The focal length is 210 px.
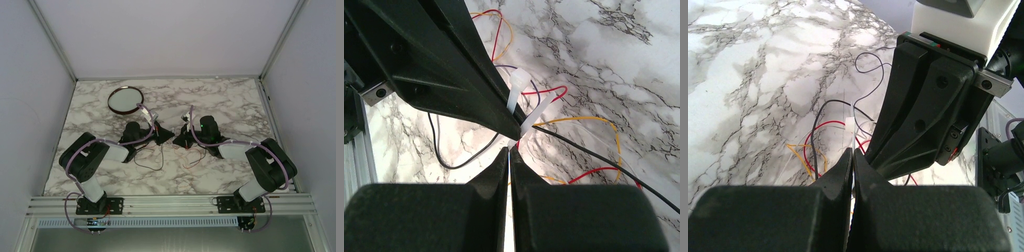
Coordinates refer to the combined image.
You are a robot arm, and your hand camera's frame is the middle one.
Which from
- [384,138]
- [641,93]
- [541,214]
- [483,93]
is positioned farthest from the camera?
[384,138]

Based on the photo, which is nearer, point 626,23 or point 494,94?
point 494,94

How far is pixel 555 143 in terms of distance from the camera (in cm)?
21.3

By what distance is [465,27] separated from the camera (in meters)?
0.100

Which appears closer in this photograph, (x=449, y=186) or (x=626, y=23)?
(x=449, y=186)

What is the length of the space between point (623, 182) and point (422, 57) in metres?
0.183

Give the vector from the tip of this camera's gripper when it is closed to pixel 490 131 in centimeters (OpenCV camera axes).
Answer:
(-2.1, -1.3, 9.9)

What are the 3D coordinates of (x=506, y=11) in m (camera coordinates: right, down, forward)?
(-0.010, -0.167, 0.295)

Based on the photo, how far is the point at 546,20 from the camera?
262mm

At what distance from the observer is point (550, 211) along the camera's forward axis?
31mm

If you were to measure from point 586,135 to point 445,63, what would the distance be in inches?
6.13

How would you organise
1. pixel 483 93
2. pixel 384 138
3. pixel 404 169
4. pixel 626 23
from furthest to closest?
pixel 384 138
pixel 404 169
pixel 626 23
pixel 483 93

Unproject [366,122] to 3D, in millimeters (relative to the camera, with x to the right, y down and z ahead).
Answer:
(-256, -8, 354)

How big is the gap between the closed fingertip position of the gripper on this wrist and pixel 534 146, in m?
0.078

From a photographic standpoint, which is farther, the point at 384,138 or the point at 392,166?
the point at 384,138

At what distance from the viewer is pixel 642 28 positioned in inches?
8.31

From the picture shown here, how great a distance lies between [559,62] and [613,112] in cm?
8.4

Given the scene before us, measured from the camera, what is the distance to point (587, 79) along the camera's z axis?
0.219 metres

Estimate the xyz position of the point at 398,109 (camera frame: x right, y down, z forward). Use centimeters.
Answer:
(-18.3, -2.8, 32.8)

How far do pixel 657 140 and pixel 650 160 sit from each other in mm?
18

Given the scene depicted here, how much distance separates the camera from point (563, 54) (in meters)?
0.239

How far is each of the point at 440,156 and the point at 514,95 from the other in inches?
7.65

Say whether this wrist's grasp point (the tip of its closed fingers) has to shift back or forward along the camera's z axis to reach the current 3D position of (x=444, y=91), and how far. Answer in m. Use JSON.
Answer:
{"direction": "back", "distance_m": 0.026}

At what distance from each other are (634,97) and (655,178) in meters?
0.076

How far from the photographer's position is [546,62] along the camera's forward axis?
0.244 metres

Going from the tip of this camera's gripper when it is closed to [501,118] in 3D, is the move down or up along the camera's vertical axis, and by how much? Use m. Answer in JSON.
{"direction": "up", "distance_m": 0.022}

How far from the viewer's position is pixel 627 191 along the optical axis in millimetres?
33
